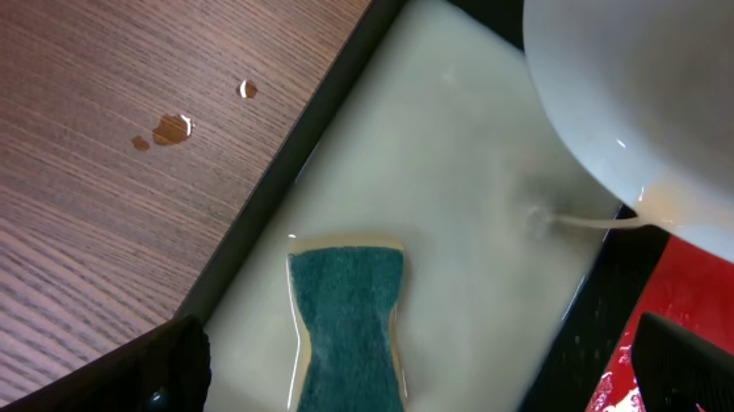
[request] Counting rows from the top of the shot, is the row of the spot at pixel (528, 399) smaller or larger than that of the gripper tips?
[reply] The row number is larger for the spot at pixel (528, 399).
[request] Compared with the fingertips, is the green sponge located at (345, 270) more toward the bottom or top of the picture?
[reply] The green sponge located at (345, 270) is closer to the top edge than the fingertips.
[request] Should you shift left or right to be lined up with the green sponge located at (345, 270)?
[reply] Left, that's it.
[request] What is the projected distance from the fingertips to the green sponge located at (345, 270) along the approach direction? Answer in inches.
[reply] 3.5 inches in the pointing direction.
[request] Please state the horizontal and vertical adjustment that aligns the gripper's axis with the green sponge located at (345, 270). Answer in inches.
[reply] It's 1.3 inches to the left and 1.9 inches down.
